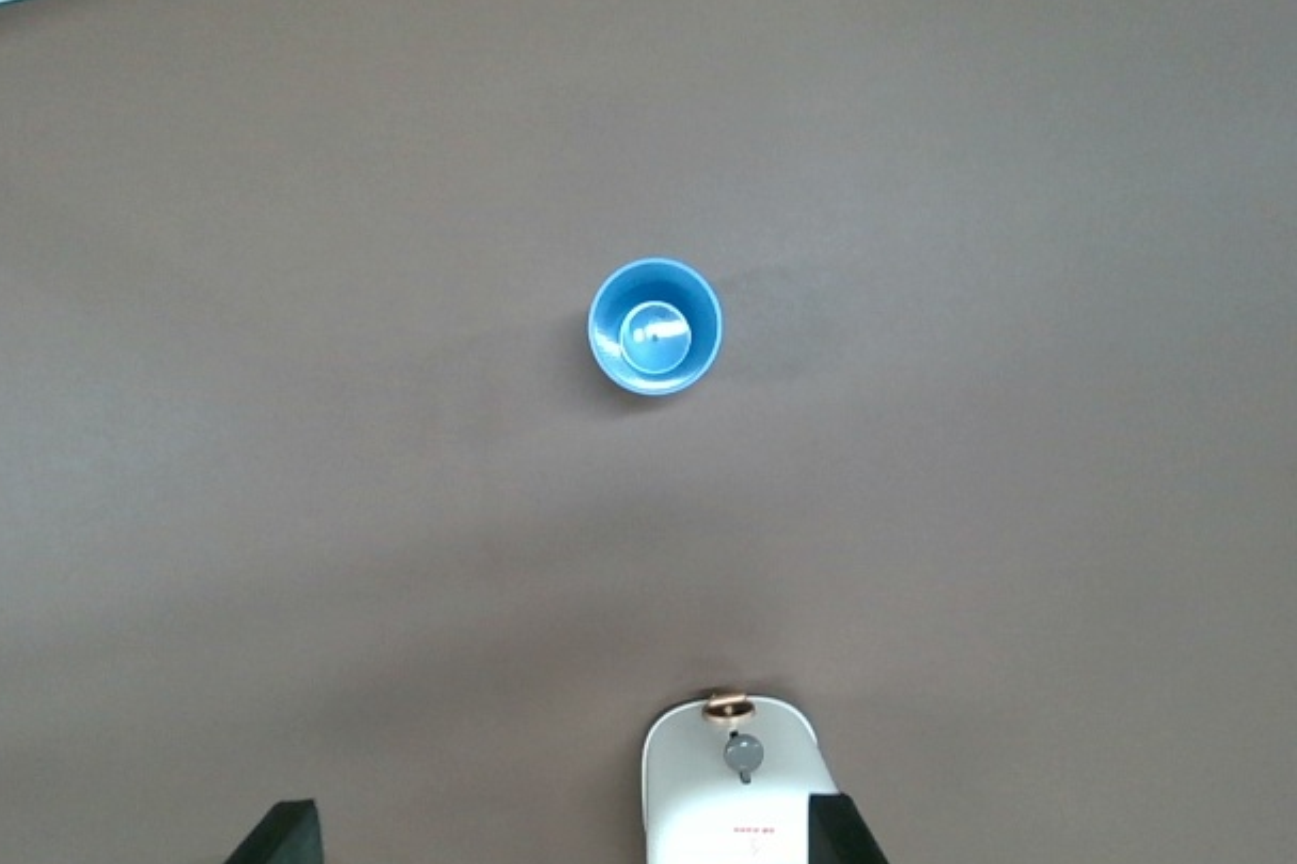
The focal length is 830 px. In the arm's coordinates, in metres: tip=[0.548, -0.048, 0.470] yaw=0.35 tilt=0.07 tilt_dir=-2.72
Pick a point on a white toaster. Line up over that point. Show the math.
White toaster: at (732, 858)
Where the gripper would land: (642, 515)
Offset right in the image ≈ 0.058 m
Offset up in the image ≈ -0.187 m
Image right, in the arm's axes = (cos(yaw), sin(yaw)) = (cos(0.35), sin(0.35)) = (0.939, 0.343)
Image up, in the arm's axes = (-sin(yaw), cos(yaw)) = (-0.343, 0.939)
Move = offset right × image right + offset up × image up = 0.058 × (0.939, 0.343) + (-0.187) × (-0.343, 0.939) = (0.119, -0.156) m
New position = tip + move = (0.548, -0.048) + (0.119, -0.156) = (0.667, -0.204) m
Distance to move = √(0.119² + (-0.156)²) = 0.196 m
Lined up already (within 0.02 m)? 0.196 ≥ 0.02, so no
